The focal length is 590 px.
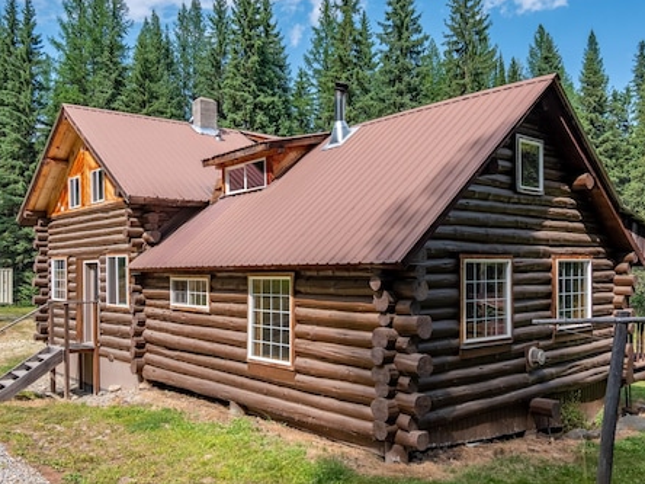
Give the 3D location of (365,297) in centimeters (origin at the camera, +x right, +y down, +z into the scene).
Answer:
(69, 89, 959)

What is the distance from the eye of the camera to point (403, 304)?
9.08 meters

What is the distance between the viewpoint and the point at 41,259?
20.3 meters

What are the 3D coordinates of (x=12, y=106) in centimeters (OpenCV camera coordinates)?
(-2099, -915, 3966)

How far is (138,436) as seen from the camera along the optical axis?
10814 mm

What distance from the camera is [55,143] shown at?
18.2m

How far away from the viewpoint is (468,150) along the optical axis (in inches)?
416

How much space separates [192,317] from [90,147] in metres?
6.03

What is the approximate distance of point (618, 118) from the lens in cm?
5360

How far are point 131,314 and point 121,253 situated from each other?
5.68 feet

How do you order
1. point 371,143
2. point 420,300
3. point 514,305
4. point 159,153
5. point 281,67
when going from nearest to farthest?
1. point 420,300
2. point 514,305
3. point 371,143
4. point 159,153
5. point 281,67

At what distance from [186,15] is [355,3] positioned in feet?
92.0

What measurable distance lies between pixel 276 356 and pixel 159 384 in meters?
5.17

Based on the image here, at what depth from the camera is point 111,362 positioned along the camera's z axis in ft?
54.0

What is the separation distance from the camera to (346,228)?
1019cm

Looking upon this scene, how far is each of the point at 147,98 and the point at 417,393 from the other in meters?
35.7

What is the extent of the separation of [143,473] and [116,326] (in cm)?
803

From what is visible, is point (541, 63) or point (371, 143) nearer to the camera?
point (371, 143)

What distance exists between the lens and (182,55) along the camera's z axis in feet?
194

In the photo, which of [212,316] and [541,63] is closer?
[212,316]

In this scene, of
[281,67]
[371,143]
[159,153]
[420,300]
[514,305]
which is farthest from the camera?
[281,67]

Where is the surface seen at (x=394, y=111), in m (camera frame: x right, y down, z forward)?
(4.47, -8.14, 36.72)
